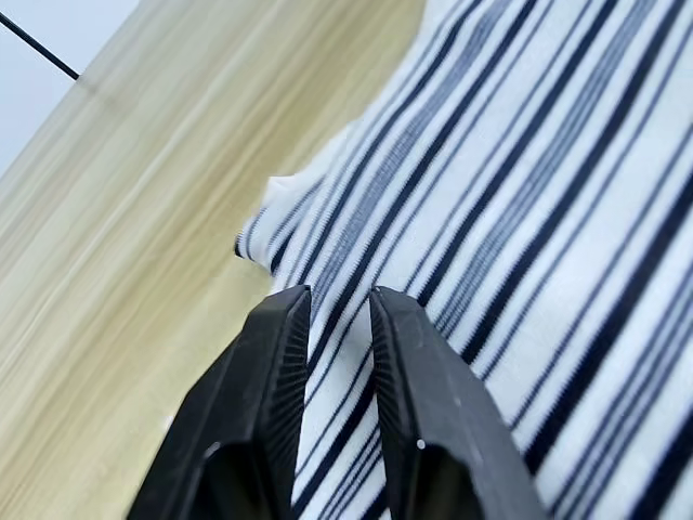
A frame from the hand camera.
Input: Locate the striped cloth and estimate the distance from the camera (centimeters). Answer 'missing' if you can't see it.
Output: (541, 217), 9.0 centimeters
